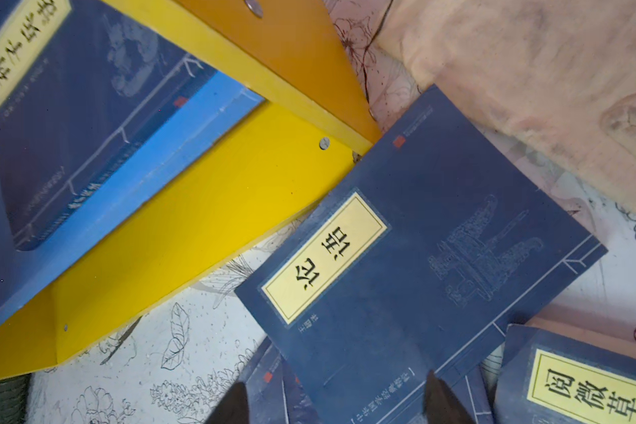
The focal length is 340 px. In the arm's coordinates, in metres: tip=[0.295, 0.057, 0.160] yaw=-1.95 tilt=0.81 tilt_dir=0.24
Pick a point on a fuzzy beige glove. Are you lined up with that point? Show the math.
Fuzzy beige glove: at (594, 44)
Spot straight below the gripper: (442, 329)
Gap right in the image ≈ 0.090 m
Gap up in the image ≈ 0.151 m
Image right, in the arm's axes = (cos(yaw), sin(yaw)) = (cos(-1.95), sin(-1.95)) = (-0.370, -0.929)
Image up, in the arm's axes = (-sin(yaw), cos(yaw)) = (0.929, -0.370)
Move = gap right × image right + gap up × image up = 0.090 × (-0.370, -0.929) + 0.151 × (0.929, -0.370) = (0.107, -0.139) m
Target = tip + move = (0.295, 0.057) + (0.107, -0.139) = (0.402, -0.082) m
Distance to move = √(0.107² + (-0.139)²) = 0.175 m
Lined up (within 0.02 m)? 0.175 ≥ 0.02, so no
